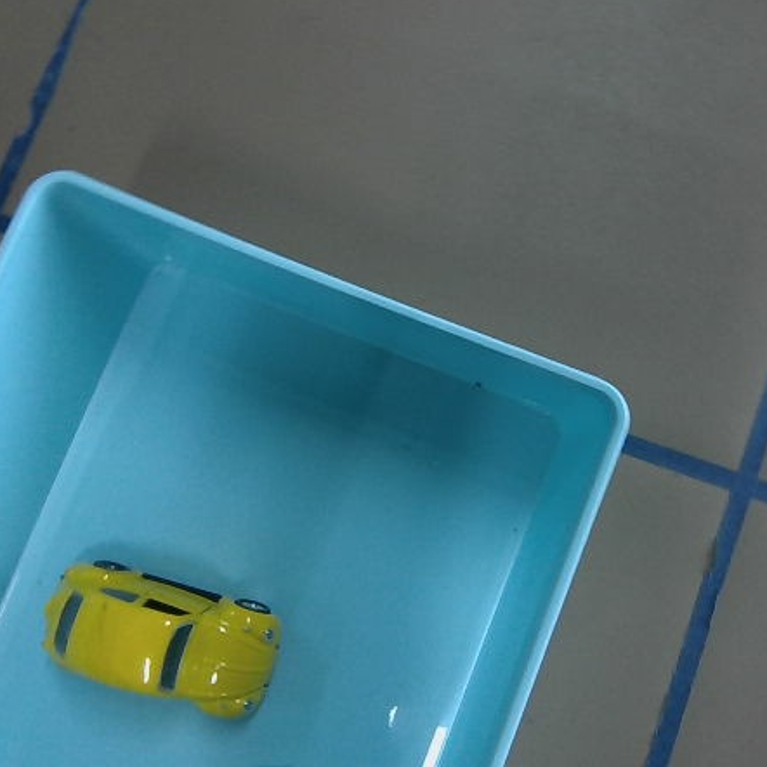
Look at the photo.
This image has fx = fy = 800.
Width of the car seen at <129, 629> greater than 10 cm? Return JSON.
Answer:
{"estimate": false}
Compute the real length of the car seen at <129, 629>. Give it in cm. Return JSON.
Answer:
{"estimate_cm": 10.3}
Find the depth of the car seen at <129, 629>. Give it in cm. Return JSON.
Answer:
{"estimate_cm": 34.2}
